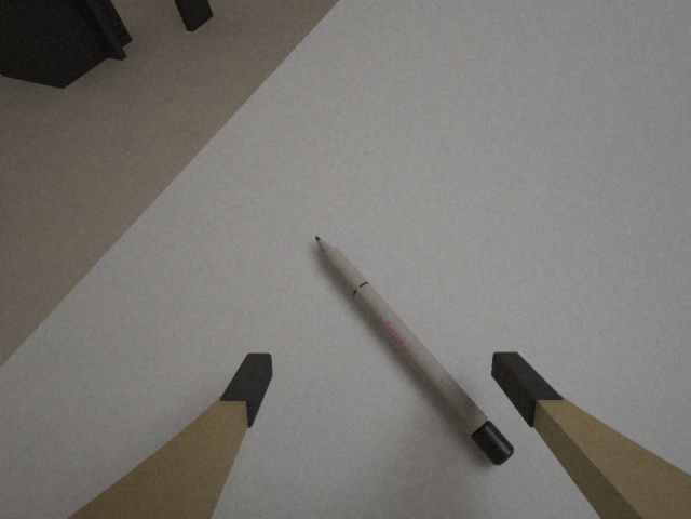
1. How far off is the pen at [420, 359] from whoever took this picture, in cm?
I'd say 13.1 centimetres.
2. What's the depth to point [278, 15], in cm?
About 191.7 centimetres from the camera.
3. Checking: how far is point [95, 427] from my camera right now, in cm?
About 13.4 centimetres from the camera.
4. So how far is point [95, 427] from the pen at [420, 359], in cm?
~13.0 centimetres
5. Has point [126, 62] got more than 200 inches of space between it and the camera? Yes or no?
no
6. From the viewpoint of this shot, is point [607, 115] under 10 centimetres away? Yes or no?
no
